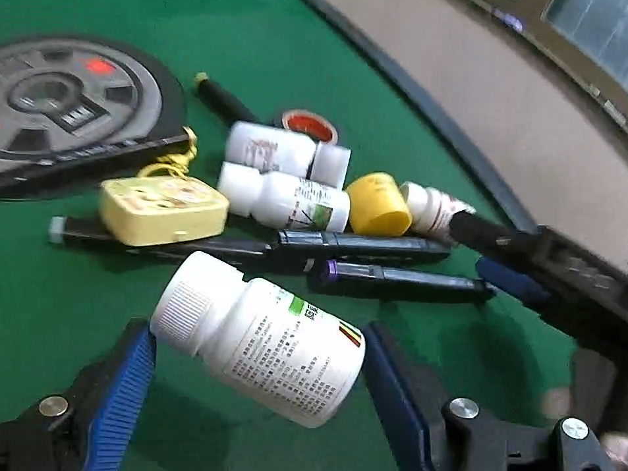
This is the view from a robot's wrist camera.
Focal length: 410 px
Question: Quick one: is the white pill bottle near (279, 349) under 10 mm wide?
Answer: no

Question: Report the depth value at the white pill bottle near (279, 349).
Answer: 3.5 in

